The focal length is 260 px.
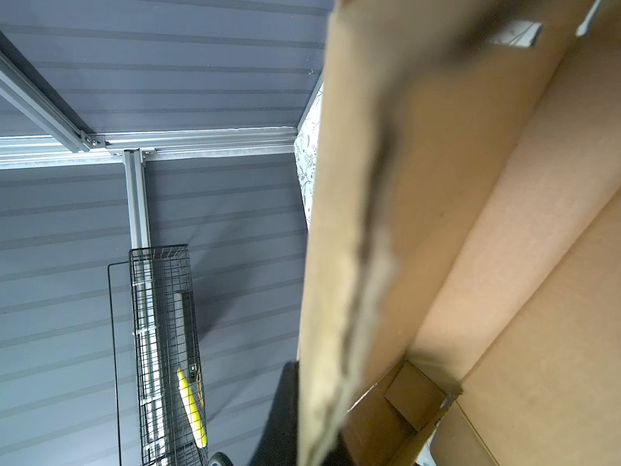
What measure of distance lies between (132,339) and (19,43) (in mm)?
475

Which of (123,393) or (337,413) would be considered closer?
(337,413)

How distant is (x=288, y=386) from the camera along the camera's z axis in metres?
0.080

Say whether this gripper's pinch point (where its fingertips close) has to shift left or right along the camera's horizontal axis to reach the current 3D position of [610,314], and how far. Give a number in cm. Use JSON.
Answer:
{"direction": "right", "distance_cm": 17.6}

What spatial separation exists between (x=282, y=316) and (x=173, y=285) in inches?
9.86

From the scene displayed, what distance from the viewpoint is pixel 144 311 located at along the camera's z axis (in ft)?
1.718

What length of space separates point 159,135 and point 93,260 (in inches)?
10.98

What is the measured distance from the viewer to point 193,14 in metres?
0.331

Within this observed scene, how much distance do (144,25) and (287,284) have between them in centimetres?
50.7

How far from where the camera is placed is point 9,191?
1.615 feet

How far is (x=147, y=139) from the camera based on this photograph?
0.556 m

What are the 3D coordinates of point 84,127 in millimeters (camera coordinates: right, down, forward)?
(-445, -195, 497)

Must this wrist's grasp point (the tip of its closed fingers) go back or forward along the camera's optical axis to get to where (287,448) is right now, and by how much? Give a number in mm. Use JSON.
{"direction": "back", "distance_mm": 36}

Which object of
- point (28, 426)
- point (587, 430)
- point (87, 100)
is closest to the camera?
point (587, 430)

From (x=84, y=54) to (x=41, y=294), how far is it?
0.421m

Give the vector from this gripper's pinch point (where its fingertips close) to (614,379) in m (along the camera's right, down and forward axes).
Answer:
(0.179, 0.030, 0.063)

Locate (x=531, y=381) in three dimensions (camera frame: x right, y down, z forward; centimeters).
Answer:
(16.1, 10.1, 19.8)

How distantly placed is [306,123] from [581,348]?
1.648 ft

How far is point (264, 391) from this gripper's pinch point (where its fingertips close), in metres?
0.578

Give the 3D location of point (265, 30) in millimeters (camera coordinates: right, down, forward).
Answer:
(-67, -280, 377)

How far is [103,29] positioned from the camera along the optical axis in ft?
1.060

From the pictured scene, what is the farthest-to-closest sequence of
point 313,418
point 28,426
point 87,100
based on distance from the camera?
point 28,426, point 87,100, point 313,418

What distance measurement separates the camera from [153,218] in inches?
22.35

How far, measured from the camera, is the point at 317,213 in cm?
7.7

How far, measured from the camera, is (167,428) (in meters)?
0.516

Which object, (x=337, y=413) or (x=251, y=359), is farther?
(x=251, y=359)
